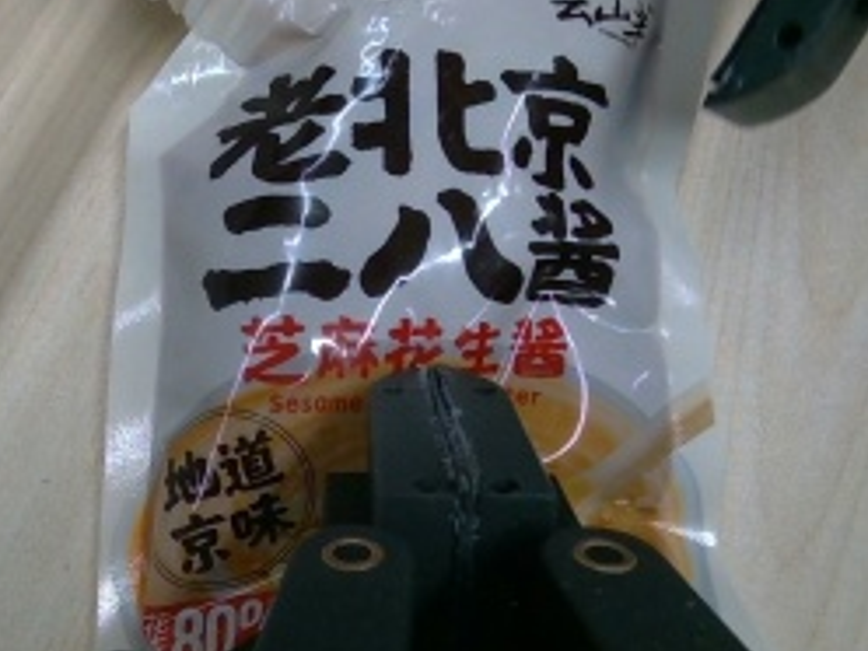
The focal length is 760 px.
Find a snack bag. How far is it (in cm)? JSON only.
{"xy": [404, 208], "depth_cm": 8.8}
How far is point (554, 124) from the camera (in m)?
0.11
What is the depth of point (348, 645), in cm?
5.6
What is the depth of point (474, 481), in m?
0.07
